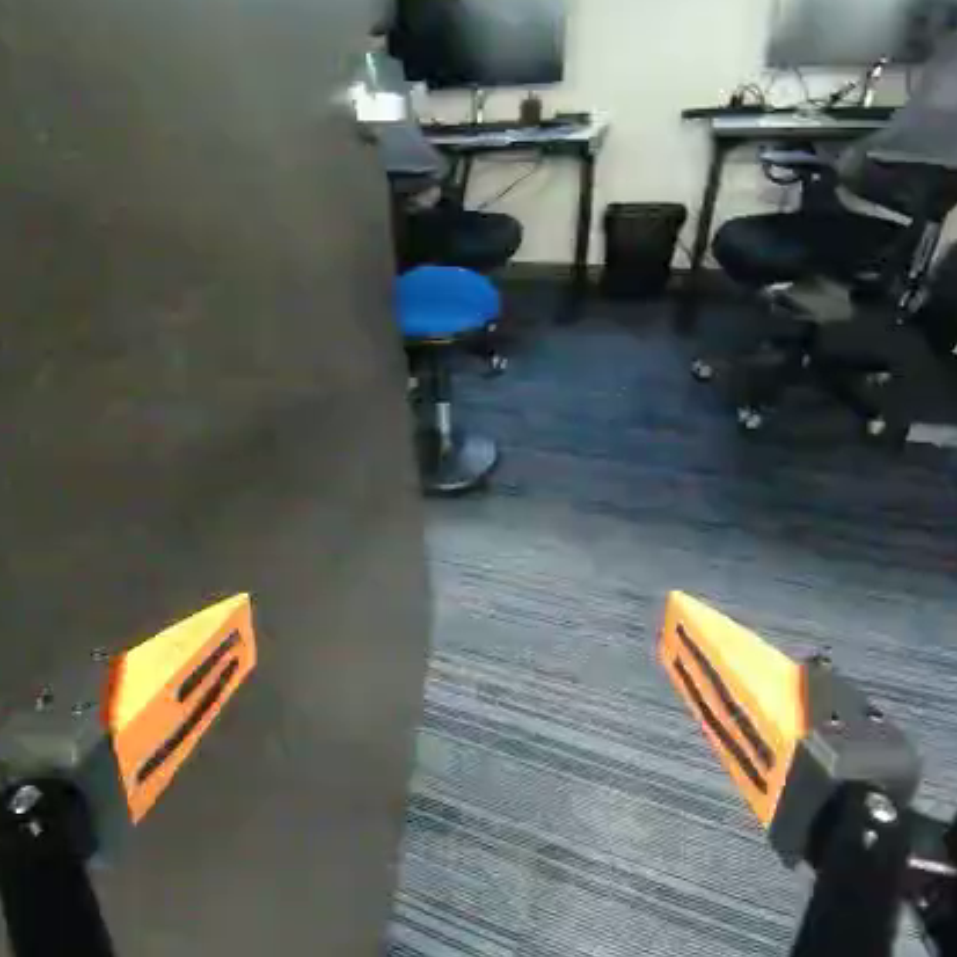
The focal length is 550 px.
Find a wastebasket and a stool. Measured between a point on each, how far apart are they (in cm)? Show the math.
Wastebasket: pixel (643, 249), depth ~ 262.6 cm
Stool: pixel (448, 304), depth ~ 134.8 cm
Gap across the image ~ 115.9 cm
Depth gap = 262.6 - 134.8 = 127.8 cm
Straight-line distance = sqrt(gap across the image**2 + depth gap**2) = sqrt(115.9**2 + 127.8**2) = 172.5 cm
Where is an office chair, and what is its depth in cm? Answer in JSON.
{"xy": [925, 128], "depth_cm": 145.2}
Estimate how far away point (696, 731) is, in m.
1.043
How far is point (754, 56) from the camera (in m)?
2.219
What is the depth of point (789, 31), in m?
2.071
